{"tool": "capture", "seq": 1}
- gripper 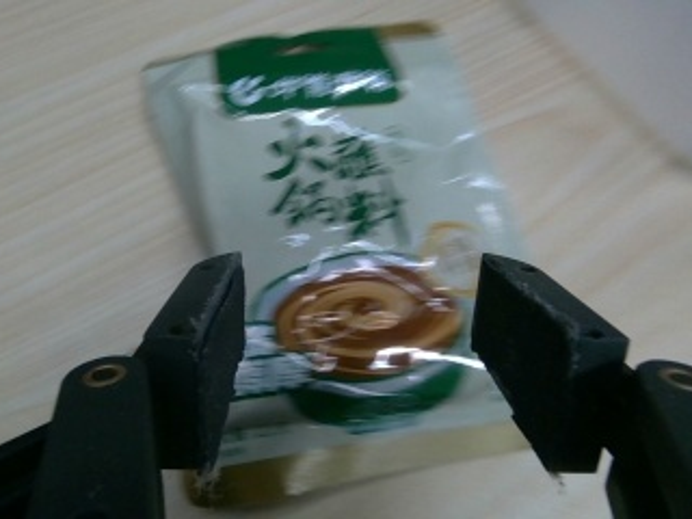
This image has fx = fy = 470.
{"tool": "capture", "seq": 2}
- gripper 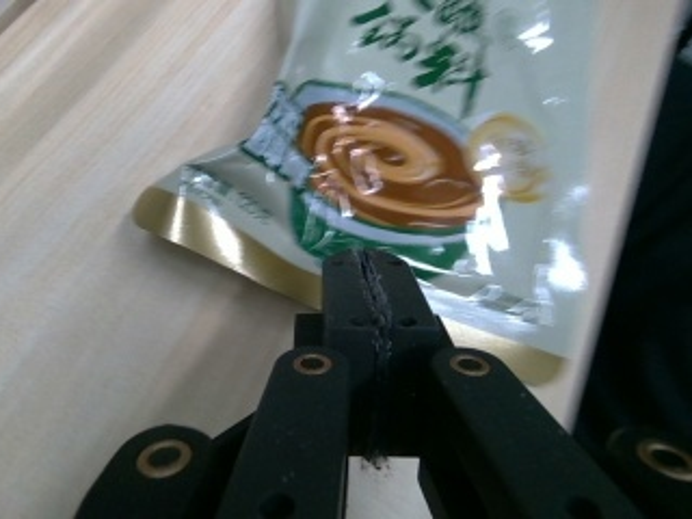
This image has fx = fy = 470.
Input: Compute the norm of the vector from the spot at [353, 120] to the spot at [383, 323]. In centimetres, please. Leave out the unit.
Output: 7.1
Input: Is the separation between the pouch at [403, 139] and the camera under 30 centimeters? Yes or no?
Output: yes
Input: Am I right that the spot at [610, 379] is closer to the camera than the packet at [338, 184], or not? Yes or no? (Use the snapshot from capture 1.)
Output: yes
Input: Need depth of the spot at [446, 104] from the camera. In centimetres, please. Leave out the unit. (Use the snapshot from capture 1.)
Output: 19.4
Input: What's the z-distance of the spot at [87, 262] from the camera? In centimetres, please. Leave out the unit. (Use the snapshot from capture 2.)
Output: 11.6
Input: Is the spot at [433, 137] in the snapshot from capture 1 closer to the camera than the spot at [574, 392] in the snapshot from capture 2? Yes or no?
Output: no
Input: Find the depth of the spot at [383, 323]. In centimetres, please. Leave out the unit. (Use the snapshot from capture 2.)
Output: 8.0
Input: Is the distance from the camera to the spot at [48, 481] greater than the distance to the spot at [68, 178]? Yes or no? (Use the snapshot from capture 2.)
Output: no
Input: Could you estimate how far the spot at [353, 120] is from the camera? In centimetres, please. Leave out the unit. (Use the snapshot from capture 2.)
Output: 13.0
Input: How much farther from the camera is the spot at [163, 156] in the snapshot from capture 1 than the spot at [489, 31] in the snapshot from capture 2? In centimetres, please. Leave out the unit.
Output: 2.7
